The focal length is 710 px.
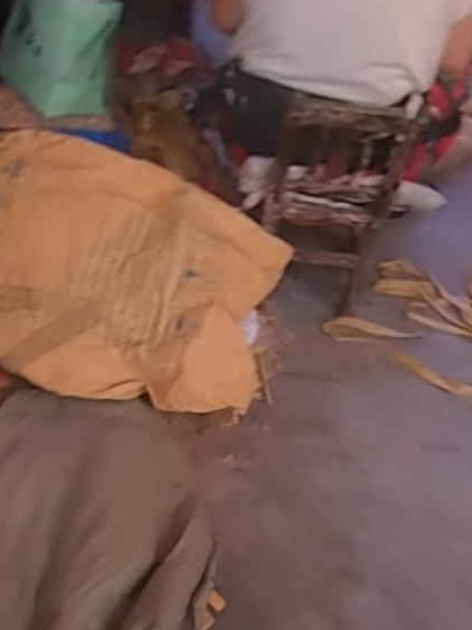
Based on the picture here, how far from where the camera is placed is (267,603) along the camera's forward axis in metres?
1.07

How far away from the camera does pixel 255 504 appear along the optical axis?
4.010 ft

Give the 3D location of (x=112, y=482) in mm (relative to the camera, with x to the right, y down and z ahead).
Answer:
(-199, 271, 1114)

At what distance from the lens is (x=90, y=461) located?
1.14m

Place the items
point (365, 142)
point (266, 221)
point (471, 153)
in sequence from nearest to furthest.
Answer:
point (365, 142) < point (266, 221) < point (471, 153)

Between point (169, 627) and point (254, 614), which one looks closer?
point (169, 627)

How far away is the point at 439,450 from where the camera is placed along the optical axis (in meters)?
1.36

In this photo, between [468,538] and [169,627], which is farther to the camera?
[468,538]

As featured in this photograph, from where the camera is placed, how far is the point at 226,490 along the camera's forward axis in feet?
4.05

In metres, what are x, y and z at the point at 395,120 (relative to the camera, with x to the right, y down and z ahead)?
(0.277, -0.332, 1.260)

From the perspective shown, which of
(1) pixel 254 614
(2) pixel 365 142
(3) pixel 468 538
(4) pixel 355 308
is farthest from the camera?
(4) pixel 355 308

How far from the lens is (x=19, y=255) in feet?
4.20

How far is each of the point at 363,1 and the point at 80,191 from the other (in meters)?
0.62

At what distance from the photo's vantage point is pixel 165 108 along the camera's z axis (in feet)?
5.91

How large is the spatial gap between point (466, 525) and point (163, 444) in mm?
564

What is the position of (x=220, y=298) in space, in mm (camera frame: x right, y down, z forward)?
(-28, -26, 1259)

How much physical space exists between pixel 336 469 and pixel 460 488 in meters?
0.23

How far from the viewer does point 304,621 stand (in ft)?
3.44

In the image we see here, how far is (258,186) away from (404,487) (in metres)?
0.65

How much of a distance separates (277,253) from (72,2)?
24.32 inches

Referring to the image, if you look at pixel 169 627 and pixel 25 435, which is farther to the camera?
pixel 25 435

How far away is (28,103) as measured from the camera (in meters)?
1.52

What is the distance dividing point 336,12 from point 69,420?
2.865 ft
